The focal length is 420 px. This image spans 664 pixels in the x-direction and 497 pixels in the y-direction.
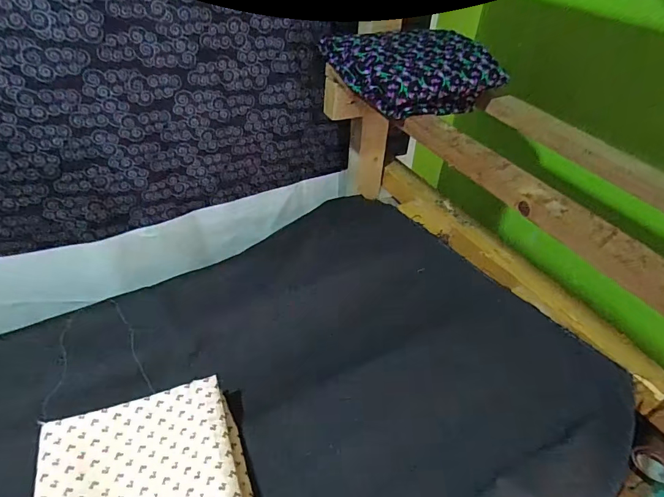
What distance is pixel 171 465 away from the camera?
1.252 ft

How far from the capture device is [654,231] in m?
0.641

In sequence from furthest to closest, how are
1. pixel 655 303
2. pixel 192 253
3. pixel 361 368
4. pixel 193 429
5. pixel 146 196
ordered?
pixel 192 253, pixel 146 196, pixel 361 368, pixel 193 429, pixel 655 303

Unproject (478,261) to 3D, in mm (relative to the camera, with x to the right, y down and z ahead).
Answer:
(229, 21, 657)

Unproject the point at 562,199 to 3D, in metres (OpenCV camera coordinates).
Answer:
(0.220, -0.047, 0.402)

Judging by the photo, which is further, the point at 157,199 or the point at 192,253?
the point at 192,253

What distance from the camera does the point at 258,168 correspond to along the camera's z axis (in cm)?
76.5

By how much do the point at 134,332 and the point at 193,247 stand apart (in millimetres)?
300

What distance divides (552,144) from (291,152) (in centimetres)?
43.5

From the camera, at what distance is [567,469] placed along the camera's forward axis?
1.406 feet

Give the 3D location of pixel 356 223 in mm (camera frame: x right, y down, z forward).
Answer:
(40, -42, 698)

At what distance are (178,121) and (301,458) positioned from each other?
50.1cm

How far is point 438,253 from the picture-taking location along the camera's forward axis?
624mm

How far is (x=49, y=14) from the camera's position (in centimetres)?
48.3

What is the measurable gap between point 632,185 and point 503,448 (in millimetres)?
314

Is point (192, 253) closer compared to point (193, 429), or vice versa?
point (193, 429)

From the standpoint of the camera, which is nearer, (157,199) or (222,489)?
(222,489)

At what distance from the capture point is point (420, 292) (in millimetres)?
557

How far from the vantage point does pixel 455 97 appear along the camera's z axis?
0.538 meters

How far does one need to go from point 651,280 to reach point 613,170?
0.191 metres

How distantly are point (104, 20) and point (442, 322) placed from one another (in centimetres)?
55.8

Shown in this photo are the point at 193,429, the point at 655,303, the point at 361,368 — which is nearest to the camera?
the point at 655,303

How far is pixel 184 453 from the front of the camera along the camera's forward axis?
1.270 feet
